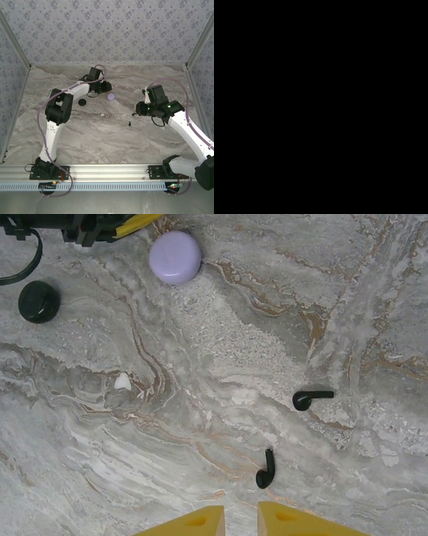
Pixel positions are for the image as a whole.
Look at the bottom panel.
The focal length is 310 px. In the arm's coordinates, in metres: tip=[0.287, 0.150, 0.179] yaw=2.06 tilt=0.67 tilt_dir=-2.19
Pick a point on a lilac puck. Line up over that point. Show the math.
Lilac puck: at (175, 257)
Going straight down, the gripper lands at: (308, 474)
Gap right in the picture ≈ -0.109 m
Gap up in the picture ≈ 0.200 m
Picture right, in the arm's axes = (cos(yaw), sin(yaw)) = (cos(2.06), sin(2.06)) = (-0.470, 0.883)
Picture up, in the arm's axes = (-sin(yaw), cos(yaw)) = (-0.883, -0.470)
Move = gap right * picture right + gap up * picture up = -0.109 * (-0.470, 0.883) + 0.200 * (-0.883, -0.470) = (-0.125, -0.190) m
New position = tip + move = (0.287, 0.150) + (-0.125, -0.190) = (0.162, -0.040) m
Distance to move = sqrt((-0.125)^2 + (-0.190)^2) = 0.227 m
Lined up already (within 0.02 m)? 0.227 >= 0.02, so no
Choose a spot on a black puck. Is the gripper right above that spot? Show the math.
Black puck: at (38, 300)
Going straight down, the gripper lands at: (308, 474)
Gap right in the picture ≈ -0.285 m
Gap up in the picture ≈ 0.189 m
Picture right, in the arm's axes = (cos(yaw), sin(yaw)) = (cos(2.06), sin(2.06)) = (-0.470, 0.883)
Picture up, in the arm's axes = (-sin(yaw), cos(yaw)) = (-0.883, -0.470)
Move = gap right * picture right + gap up * picture up = -0.285 * (-0.470, 0.883) + 0.189 * (-0.883, -0.470) = (-0.033, -0.340) m
New position = tip + move = (0.287, 0.150) + (-0.033, -0.340) = (0.254, -0.190) m
Distance to move = sqrt((-0.033)^2 + (-0.340)^2) = 0.342 m
Lined up (within 0.02 m)? 0.342 >= 0.02, so no
